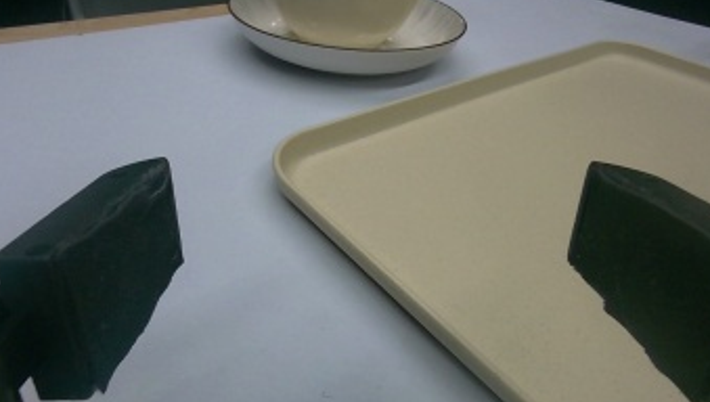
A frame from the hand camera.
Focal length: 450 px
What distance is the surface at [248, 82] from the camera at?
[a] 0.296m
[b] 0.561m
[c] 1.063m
[a]
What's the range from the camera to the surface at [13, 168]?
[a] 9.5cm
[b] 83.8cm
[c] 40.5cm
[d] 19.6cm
[d]
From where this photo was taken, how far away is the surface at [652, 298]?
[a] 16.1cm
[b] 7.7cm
[b]
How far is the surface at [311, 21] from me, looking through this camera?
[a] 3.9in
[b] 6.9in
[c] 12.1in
[c]
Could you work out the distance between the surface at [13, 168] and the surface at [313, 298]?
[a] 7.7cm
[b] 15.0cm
[b]
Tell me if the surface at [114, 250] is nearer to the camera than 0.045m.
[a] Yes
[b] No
[b]
